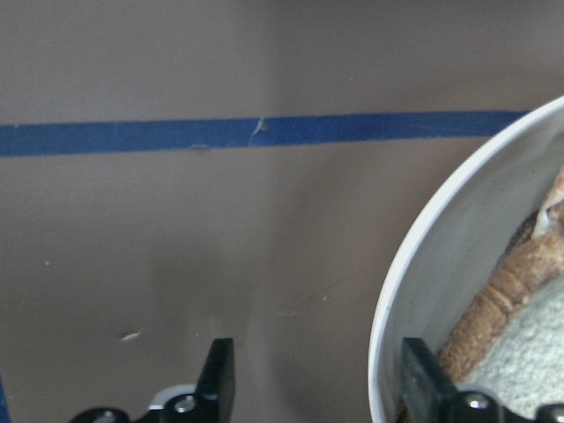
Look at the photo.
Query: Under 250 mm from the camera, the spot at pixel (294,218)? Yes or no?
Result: yes
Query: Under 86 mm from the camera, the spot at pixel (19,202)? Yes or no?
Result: no
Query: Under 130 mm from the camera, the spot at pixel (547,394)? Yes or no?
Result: no
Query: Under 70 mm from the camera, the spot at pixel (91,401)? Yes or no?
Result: no
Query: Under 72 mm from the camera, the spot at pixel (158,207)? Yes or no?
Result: no
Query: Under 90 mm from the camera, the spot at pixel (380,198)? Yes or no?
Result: no
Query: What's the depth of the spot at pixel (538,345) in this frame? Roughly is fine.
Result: about 163 mm
